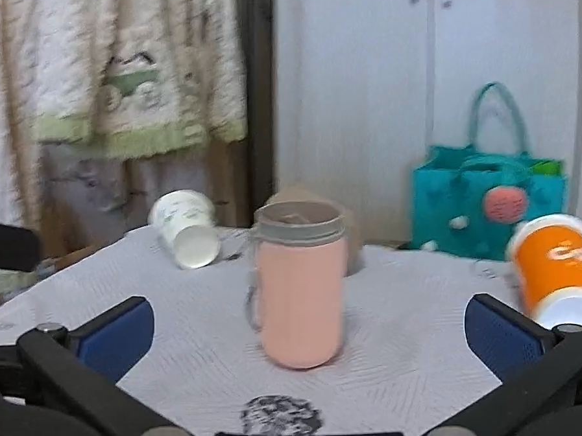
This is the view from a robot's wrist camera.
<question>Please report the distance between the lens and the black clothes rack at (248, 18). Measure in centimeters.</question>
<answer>The depth is 111.5 cm.</answer>
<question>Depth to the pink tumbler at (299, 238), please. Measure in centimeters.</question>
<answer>About 29.8 cm.</answer>
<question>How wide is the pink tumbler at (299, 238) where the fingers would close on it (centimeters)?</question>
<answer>About 5.8 cm, judging by the image.</answer>
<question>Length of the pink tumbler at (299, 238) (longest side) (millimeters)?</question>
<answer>It's about 119 mm long.</answer>
